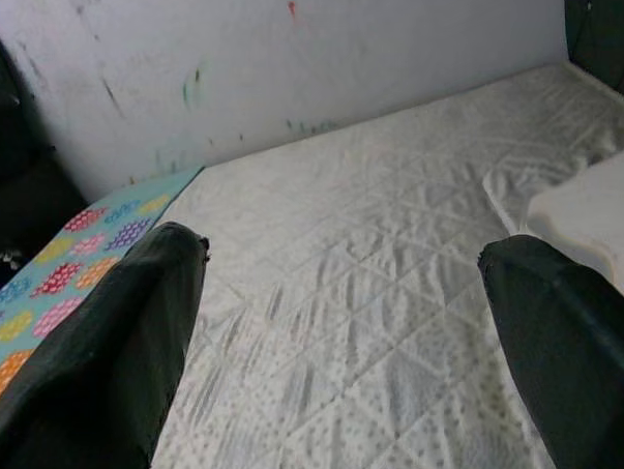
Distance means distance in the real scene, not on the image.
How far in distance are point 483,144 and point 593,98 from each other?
0.822 ft

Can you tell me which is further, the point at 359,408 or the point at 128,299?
the point at 359,408

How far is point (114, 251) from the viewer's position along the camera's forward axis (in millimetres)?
1220

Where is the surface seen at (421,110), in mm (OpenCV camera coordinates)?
(323, -364, 1231)

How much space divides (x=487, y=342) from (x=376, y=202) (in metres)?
0.437

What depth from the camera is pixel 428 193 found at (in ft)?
2.845

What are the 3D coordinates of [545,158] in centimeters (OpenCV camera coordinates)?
(45.5, -14.7, 81.4)

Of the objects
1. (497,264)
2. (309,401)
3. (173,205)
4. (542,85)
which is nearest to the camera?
(497,264)

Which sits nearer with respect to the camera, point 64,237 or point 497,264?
point 497,264

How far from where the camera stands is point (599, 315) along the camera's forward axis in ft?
0.220

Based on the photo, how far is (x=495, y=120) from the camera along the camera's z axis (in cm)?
101.2

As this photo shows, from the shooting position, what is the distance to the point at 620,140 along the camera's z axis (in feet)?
2.534

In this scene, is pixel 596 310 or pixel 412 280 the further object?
pixel 412 280

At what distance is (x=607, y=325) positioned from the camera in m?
0.065

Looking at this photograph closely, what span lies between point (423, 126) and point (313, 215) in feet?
1.399

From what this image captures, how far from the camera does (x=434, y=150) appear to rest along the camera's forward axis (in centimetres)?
100.5

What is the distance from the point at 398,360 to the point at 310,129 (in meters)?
1.017

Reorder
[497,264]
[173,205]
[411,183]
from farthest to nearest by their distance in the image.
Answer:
[173,205]
[411,183]
[497,264]

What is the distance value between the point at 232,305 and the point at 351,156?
1.846 ft

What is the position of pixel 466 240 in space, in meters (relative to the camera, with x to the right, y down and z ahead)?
(0.260, 0.011, 0.708)

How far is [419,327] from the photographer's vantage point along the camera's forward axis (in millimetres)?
592

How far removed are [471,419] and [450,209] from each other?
425mm

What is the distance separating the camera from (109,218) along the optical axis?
1.447 m
